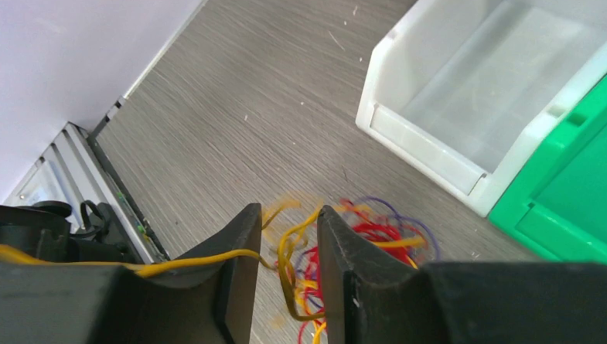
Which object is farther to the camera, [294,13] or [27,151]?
[27,151]

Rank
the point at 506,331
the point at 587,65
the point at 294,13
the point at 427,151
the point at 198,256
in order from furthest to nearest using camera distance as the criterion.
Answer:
the point at 294,13
the point at 427,151
the point at 587,65
the point at 198,256
the point at 506,331

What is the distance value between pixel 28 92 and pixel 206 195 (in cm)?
35.9

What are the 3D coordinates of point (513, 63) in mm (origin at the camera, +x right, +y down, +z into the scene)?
(169, -87, 272)

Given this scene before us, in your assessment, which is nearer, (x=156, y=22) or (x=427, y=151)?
(x=427, y=151)

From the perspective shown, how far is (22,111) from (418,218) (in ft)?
1.905

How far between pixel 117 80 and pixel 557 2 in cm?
59.7

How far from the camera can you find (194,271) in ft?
0.241

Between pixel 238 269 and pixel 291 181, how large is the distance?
9.63 inches

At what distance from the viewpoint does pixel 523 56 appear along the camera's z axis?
0.270 meters

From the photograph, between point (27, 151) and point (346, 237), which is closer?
point (346, 237)

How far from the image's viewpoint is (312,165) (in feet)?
1.051

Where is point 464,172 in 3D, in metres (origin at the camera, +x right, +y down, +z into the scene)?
(0.105, 0.000, 0.220)

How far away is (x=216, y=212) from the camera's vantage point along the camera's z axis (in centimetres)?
35.0

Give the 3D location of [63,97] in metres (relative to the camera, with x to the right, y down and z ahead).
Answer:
(-0.385, -0.119, 0.521)

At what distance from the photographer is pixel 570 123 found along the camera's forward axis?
172 mm

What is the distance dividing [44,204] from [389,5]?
1.261 feet

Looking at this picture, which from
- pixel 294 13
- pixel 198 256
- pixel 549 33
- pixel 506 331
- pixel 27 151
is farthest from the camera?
pixel 27 151

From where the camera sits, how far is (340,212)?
0.958 ft

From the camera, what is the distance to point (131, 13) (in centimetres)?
52.0

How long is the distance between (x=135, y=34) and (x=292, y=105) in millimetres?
360

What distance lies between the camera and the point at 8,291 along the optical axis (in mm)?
32

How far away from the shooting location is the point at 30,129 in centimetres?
51.3
